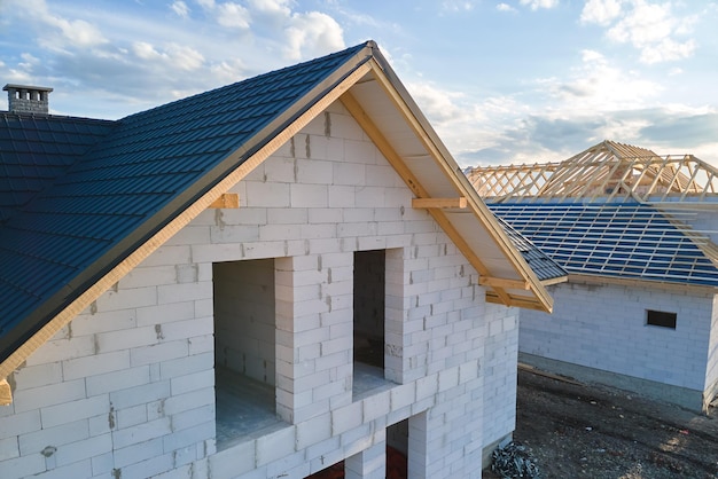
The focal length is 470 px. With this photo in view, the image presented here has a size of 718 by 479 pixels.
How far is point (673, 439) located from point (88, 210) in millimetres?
13496

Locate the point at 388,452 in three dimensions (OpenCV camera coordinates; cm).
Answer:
(64, 465, 1019)

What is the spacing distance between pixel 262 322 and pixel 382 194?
9.25 feet

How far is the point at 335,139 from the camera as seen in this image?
5.78 meters

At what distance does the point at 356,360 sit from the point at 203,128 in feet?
16.4

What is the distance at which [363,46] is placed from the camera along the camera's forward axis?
16.2 ft

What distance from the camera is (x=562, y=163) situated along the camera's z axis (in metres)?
20.7

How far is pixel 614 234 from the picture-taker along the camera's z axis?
16.1 metres

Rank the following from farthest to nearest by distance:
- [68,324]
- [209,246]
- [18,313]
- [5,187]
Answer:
[5,187] → [209,246] → [68,324] → [18,313]

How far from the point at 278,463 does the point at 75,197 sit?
382 centimetres

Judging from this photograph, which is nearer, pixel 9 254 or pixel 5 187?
pixel 9 254

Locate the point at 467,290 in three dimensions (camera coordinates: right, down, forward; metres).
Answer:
(1.87, 0.88, 8.04)

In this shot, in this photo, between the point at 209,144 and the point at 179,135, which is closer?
the point at 209,144

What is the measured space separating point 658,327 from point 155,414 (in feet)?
47.5

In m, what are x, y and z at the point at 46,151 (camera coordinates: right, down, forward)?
(-4.53, -1.27, 6.76)

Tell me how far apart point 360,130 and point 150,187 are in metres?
2.84

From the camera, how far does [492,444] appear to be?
34.5 ft

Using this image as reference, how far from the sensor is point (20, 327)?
10.0ft

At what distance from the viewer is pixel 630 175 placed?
59.7 ft

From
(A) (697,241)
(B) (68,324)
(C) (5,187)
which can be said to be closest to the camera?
(B) (68,324)

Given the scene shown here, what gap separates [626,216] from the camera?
16594 millimetres

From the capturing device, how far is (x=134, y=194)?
419 centimetres

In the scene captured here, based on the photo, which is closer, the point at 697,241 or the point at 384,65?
the point at 384,65
